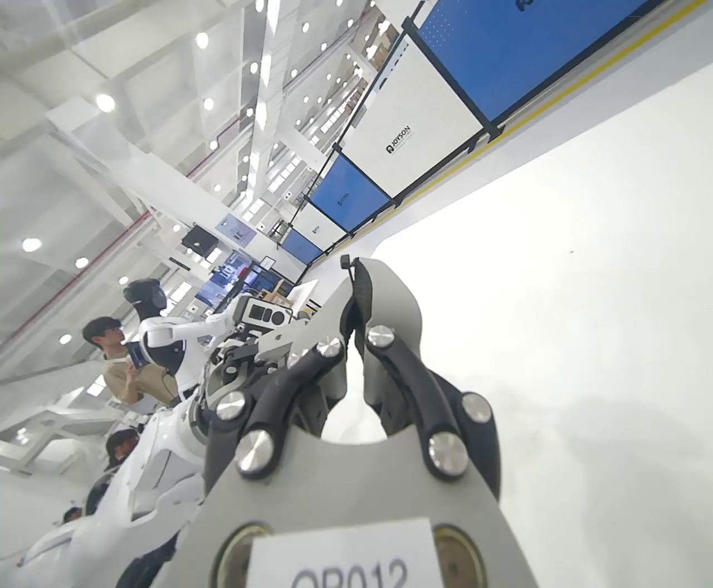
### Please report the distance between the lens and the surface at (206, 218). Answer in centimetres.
478.2 centimetres

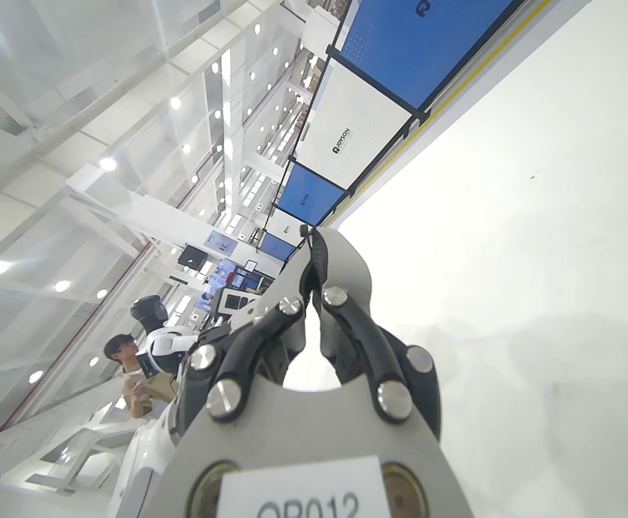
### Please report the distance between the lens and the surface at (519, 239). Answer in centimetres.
19.4 centimetres

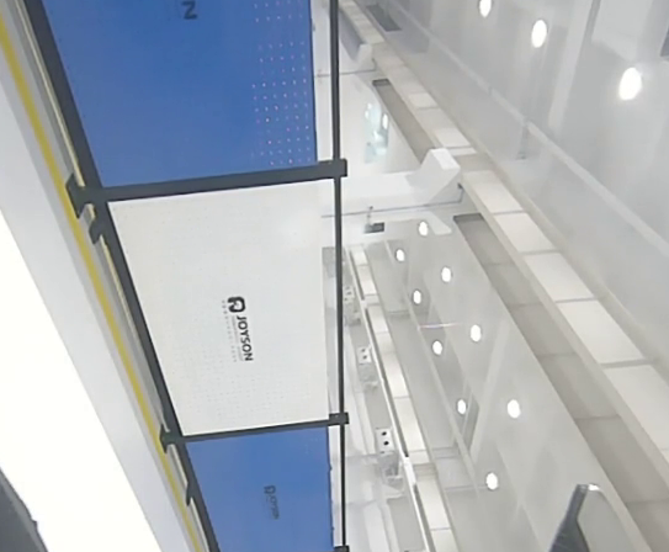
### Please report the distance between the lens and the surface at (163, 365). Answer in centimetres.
240.2 centimetres

